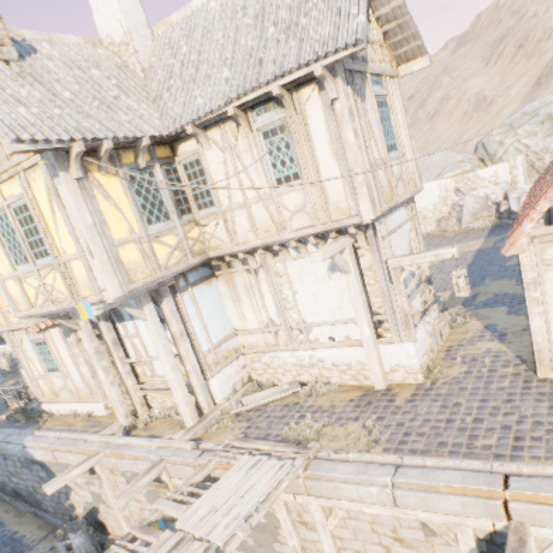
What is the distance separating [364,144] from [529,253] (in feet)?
12.7

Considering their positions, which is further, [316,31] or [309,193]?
[309,193]

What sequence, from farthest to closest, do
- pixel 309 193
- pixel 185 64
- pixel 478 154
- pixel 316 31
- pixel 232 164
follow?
pixel 478 154
pixel 185 64
pixel 232 164
pixel 309 193
pixel 316 31

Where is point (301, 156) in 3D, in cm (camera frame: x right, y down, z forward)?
(56, -247, 970)

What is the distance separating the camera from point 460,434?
791 centimetres

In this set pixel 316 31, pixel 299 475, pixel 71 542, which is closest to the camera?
pixel 299 475

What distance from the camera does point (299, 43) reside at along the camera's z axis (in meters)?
9.05

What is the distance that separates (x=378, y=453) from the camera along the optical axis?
8154 mm

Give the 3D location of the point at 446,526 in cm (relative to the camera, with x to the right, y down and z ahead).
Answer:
(277, 408, 687)

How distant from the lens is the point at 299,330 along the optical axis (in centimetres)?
1188

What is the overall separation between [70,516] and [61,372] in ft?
15.2

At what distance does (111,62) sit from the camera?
12.3 metres

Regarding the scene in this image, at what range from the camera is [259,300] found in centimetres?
1228

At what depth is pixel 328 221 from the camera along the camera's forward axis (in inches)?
385

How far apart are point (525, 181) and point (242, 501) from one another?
2348cm

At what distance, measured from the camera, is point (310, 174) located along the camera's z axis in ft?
31.9

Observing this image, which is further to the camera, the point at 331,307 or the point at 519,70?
the point at 519,70

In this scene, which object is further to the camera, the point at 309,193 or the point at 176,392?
the point at 176,392

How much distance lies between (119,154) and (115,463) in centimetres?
749

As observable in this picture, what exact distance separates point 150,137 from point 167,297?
3635mm

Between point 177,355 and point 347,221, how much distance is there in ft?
18.4

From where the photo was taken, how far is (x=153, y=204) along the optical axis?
10.7 metres

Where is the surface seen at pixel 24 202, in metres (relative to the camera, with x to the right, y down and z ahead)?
(-5.19, -1.47, 9.92)
